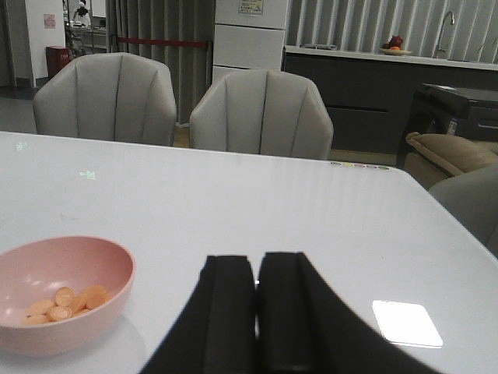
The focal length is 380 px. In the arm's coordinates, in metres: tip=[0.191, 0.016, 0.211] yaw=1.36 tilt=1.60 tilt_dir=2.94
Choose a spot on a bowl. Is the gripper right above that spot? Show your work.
Bowl: at (76, 262)
Where the gripper would land: (256, 283)
Error right in the picture ≈ -0.173 m
Error up in the picture ≈ 0.236 m
Picture right, in the arm's axes = (cos(yaw), sin(yaw)) = (cos(1.36), sin(1.36)) = (0.209, 0.978)
Picture up, in the arm's axes = (-sin(yaw), cos(yaw)) = (-0.978, 0.209)
Move = error right × picture right + error up × picture up = -0.173 × (0.209, 0.978) + 0.236 × (-0.978, 0.209) = (-0.267, -0.120) m
Goal = tip + move = (0.191, 0.016) + (-0.267, -0.120) = (-0.076, -0.104) m
Distance to move = √((-0.267)² + (-0.120)²) = 0.293 m
Lined up (within 0.02 m)? 0.293 ≥ 0.02, so no
